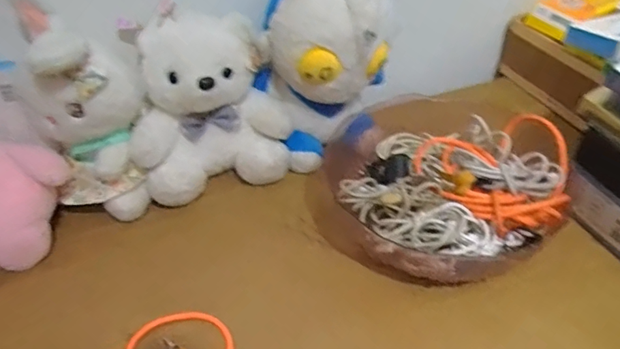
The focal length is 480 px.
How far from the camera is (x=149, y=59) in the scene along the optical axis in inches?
20.45

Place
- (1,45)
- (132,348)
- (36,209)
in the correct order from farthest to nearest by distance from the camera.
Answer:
(1,45), (36,209), (132,348)

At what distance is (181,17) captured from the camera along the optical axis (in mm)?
534

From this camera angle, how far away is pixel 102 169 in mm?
522

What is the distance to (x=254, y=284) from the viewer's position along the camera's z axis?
0.509 metres

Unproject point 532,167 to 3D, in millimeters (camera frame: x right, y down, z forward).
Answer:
(228, -7, 491)

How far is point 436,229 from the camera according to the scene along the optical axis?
1.476 ft

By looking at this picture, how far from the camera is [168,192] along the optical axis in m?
0.562

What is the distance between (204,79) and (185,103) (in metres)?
0.037

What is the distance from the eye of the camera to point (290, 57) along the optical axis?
52.2 centimetres

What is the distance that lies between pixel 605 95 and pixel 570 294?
20.7cm

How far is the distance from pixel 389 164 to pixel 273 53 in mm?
179

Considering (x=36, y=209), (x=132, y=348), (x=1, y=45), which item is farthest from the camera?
(x=1, y=45)

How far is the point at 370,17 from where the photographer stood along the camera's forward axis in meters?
0.496

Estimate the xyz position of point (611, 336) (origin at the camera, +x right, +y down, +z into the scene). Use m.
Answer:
(0.285, 0.154, 0.452)

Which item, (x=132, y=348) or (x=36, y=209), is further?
(x=36, y=209)

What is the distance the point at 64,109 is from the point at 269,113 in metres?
0.215

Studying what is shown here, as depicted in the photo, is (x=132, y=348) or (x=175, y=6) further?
(x=175, y=6)

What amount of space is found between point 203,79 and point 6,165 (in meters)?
0.212

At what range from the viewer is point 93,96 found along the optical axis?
46.6cm

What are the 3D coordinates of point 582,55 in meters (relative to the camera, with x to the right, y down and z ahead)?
(0.368, -0.162, 0.648)

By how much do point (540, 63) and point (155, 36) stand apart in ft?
1.738

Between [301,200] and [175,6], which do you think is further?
[301,200]
